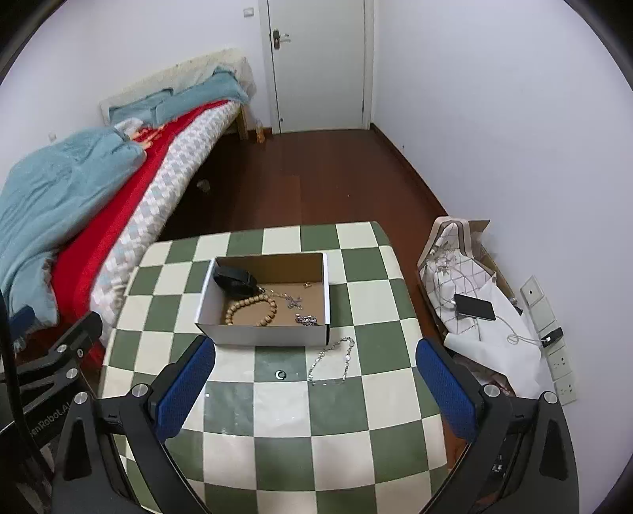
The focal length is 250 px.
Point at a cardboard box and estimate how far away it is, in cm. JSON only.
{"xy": [261, 338], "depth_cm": 32.6}
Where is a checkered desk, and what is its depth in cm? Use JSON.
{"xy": [336, 419], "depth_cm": 28.1}
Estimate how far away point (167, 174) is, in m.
0.732
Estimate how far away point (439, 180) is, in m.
1.145
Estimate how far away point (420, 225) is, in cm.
119.3
